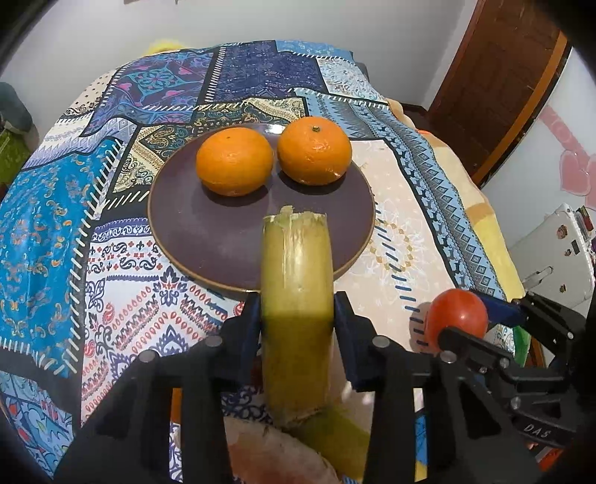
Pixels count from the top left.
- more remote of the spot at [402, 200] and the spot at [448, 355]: the spot at [402, 200]
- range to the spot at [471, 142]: 1.32 m
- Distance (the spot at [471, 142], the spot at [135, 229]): 2.06 m
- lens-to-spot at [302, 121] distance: 0.18 m
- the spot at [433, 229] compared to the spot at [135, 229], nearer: the spot at [135, 229]
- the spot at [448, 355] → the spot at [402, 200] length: 0.19 m
